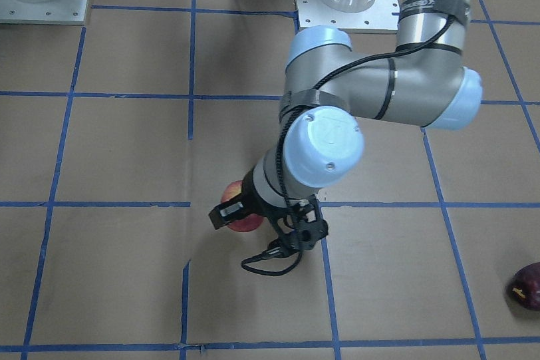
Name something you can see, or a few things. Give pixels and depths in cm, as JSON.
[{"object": "metal base plate image-right", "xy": [383, 14], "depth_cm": 109.4}]
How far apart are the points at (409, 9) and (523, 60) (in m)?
0.70
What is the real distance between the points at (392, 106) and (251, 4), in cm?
65.4
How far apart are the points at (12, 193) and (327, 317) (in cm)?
59.6
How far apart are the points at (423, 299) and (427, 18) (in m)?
0.50
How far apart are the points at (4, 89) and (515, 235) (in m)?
1.04
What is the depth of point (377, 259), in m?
0.82
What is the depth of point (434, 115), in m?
0.53
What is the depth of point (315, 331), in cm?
75.3
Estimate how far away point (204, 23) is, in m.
1.08
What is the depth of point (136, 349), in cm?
72.8
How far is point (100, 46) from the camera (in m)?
1.03
